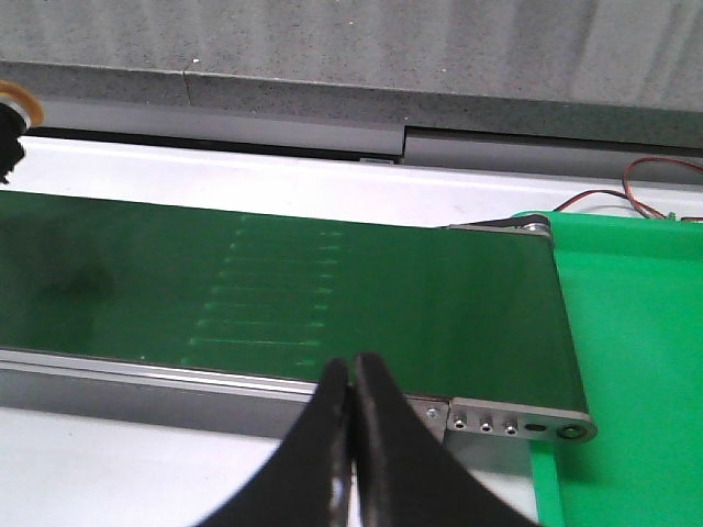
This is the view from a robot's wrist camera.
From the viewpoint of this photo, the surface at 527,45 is 61 cm away.
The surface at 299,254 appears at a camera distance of 40 cm.
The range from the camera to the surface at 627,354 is 41 cm.
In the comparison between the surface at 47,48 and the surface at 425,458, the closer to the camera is the surface at 425,458.
